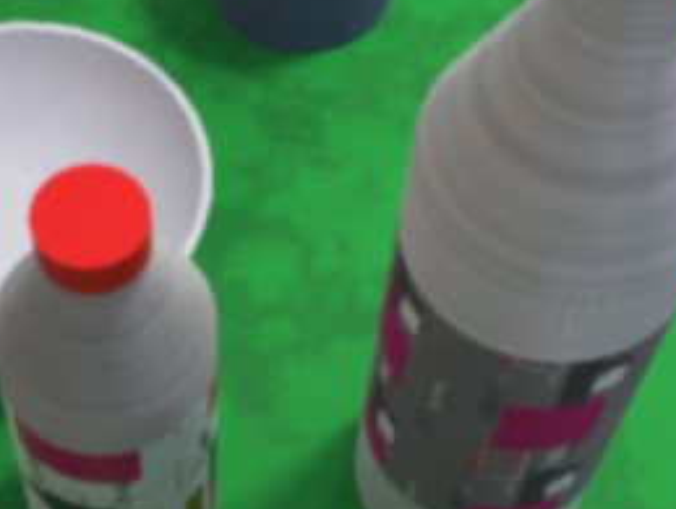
depth check: the spot at column 416, row 97 beyond the spot at column 69, row 356? Yes or no?
Yes
Is the spot at column 538, row 11 farther from the camera than the spot at column 575, row 421, or is it the other way around?
The spot at column 575, row 421
whether the spot at column 559, row 129 is farther from the viewer than the spot at column 450, row 471
Yes or no?
No
Let me know the depth of the spot at column 90, row 460. Roughly is fine.
Approximately 18 inches
